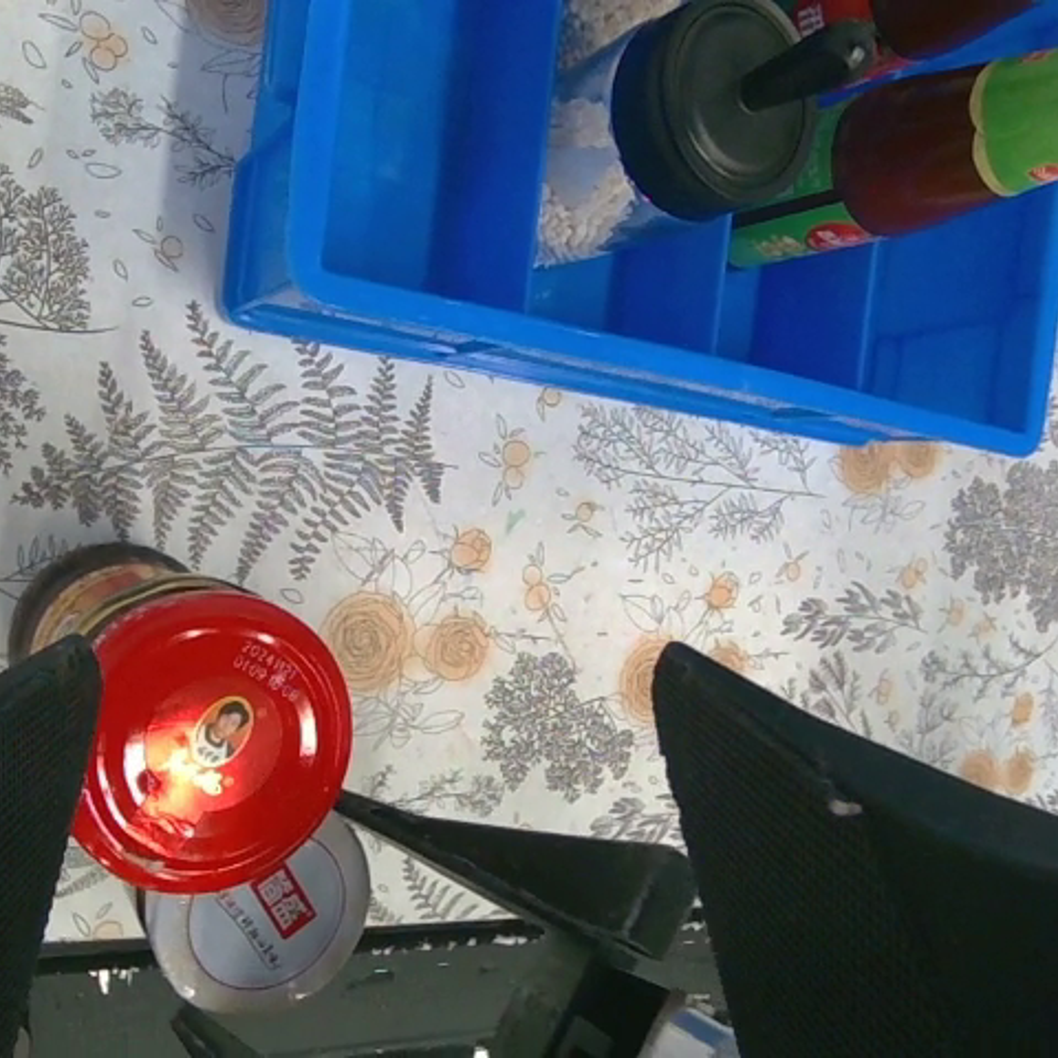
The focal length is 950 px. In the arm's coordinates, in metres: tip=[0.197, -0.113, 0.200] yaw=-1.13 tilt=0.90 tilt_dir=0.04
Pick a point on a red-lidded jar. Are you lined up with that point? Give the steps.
Red-lidded jar: at (221, 728)
Spot straight below the gripper: (260, 609)
Gap right in the picture: about -0.008 m
Gap up in the picture: about -0.025 m
Picture right, in the arm's axes = (cos(yaw), sin(yaw)) = (cos(-1.13), sin(-1.13)) = (0.427, -0.904)
Picture up, in the arm's axes = (-sin(yaw), cos(yaw)) = (0.904, 0.427)
Move = gap right * picture right + gap up * picture up = -0.008 * (0.427, -0.904) + (-0.025) * (0.904, 0.427) = (-0.026, -0.003) m
New position = tip + move = (0.197, -0.113) + (-0.026, -0.003) = (0.171, -0.116) m
Distance to move = sqrt((-0.026)^2 + (-0.003)^2) = 0.026 m
Lined up (within 0.02 m)? 0.026 >= 0.02, so no
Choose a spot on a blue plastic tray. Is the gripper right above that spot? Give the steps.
Blue plastic tray: at (378, 67)
Spot straight below the gripper: (260, 609)
Gap right in the picture: about 0.089 m
Gap up in the picture: about 0.177 m
Picture right, in the arm's axes = (cos(yaw), sin(yaw)) = (cos(-1.13), sin(-1.13)) = (0.427, -0.904)
Picture up, in the arm's axes = (-sin(yaw), cos(yaw)) = (0.904, 0.427)
Move = gap right * picture right + gap up * picture up = 0.089 * (0.427, -0.904) + 0.177 * (0.904, 0.427) = (0.198, -0.005) m
New position = tip + move = (0.197, -0.113) + (0.198, -0.005) = (0.395, -0.118) m
Distance to move = sqrt(0.198^2 + (-0.005)^2) = 0.198 m
Lined up (within 0.02 m)? 0.198 >= 0.02, so no
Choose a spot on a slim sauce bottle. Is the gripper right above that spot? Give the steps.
Slim sauce bottle: at (975, 133)
Spot straight below the gripper: (260, 609)
Gap right in the picture: about 0.233 m
Gap up in the picture: about 0.135 m
Picture right, in the arm's axes = (cos(yaw), sin(yaw)) = (cos(-1.13), sin(-1.13)) = (0.427, -0.904)
Picture up, in the arm's axes = (-sin(yaw), cos(yaw)) = (0.904, 0.427)
Move = gap right * picture right + gap up * picture up = 0.233 * (0.427, -0.904) + 0.135 * (0.904, 0.427) = (0.222, -0.153) m
New position = tip + move = (0.197, -0.113) + (0.222, -0.153) = (0.419, -0.266) m
Distance to move = sqrt(0.222^2 + (-0.153)^2) = 0.270 m
Lined up (within 0.02 m)? 0.270 >= 0.02, so no
